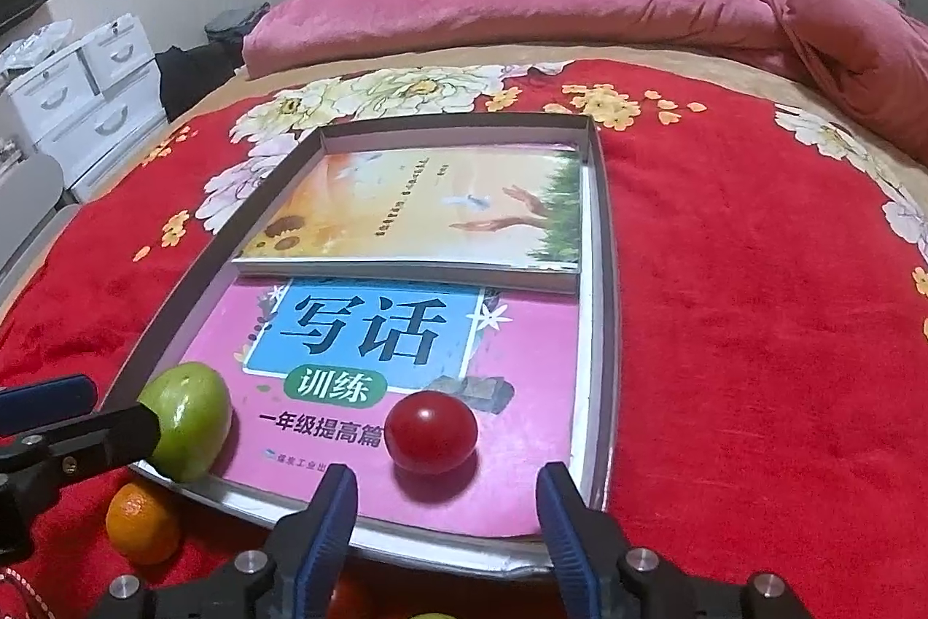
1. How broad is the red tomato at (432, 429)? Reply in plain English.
A gripper closing on the red tomato at (432, 429) needs an opening of about 3.2 centimeters.
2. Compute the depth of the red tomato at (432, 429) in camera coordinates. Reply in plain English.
The red tomato at (432, 429) has a depth from the camera of 14.8 centimeters.
